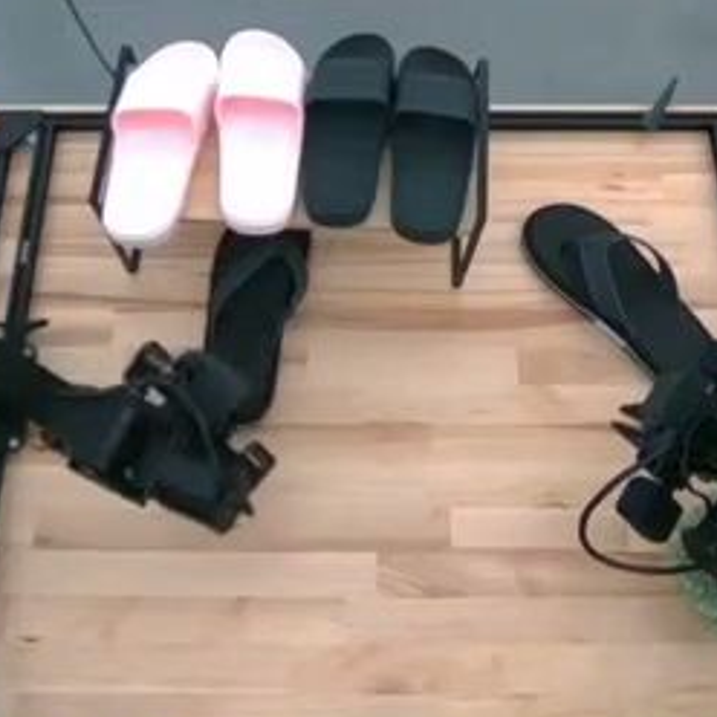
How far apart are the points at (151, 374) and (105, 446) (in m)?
0.171
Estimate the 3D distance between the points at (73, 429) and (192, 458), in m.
0.113
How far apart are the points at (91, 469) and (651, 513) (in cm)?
47.5
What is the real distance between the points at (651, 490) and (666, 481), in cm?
2.7
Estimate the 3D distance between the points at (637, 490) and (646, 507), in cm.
1.6
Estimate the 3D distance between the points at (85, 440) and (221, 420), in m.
0.161
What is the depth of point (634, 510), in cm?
78.5
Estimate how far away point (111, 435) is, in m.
0.765
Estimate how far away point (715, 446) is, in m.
0.773
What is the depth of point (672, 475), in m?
0.809
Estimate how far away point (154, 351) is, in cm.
92.8
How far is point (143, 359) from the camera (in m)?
0.929
